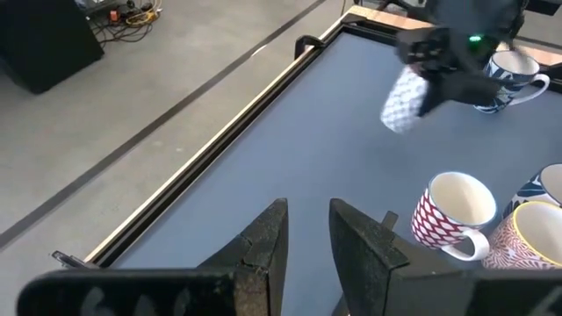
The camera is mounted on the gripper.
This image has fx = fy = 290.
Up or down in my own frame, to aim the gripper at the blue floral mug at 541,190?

down

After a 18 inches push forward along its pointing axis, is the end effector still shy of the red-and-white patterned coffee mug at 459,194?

nope

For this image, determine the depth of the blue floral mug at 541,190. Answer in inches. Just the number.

14.9

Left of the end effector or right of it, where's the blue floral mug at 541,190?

right

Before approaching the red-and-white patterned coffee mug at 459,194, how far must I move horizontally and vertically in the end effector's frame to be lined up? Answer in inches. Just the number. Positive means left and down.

-9.6, 5.1

